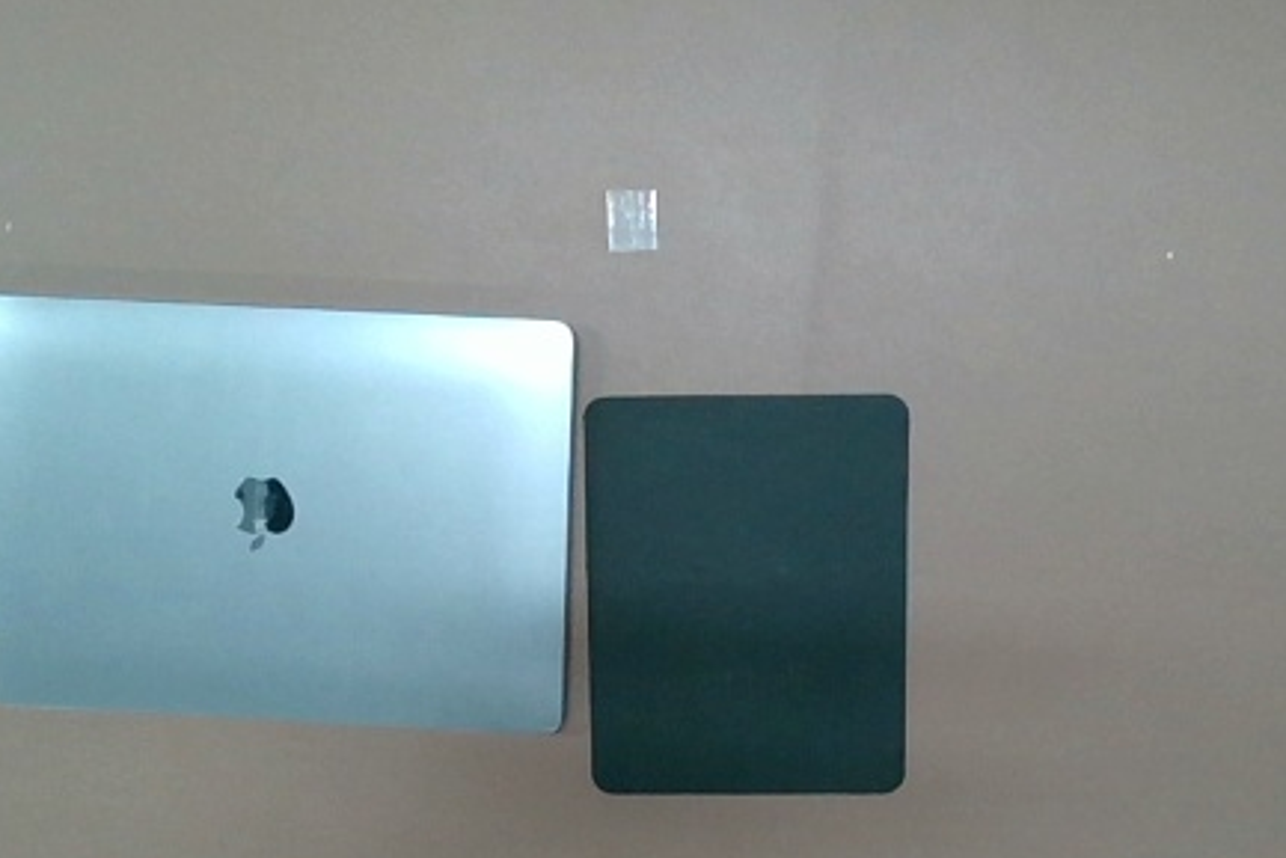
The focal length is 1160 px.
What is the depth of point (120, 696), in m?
0.596
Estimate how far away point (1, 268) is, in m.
0.571
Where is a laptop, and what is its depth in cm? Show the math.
Pixel: (259, 512)
Opposite edges: (259, 717), (278, 311)
Span in pixels = √((278 - 259)² + (717 - 311)²) = 406 px
Physical span ≈ 20.8 cm
Distance from the camera = focal length × physical span / span in pixels = 1160 × 20.8 / 406 = 59.4 cm
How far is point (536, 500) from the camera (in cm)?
57.3
